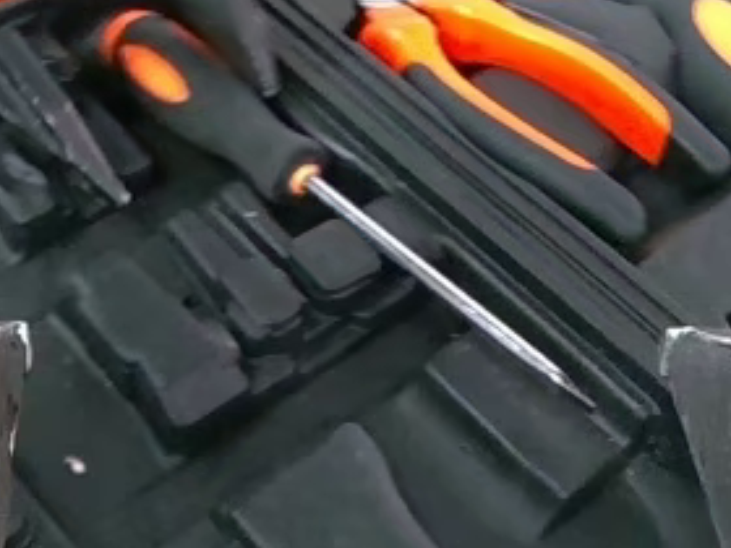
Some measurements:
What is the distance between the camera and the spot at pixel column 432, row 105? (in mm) about 272 mm
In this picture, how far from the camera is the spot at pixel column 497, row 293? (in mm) about 246 mm
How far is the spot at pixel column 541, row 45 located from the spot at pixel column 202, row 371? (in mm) about 135 mm
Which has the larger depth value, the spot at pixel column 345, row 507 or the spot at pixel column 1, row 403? the spot at pixel column 345, row 507
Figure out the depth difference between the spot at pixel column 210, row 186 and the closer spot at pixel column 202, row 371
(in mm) about 45 mm
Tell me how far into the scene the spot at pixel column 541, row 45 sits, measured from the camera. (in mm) about 291 mm
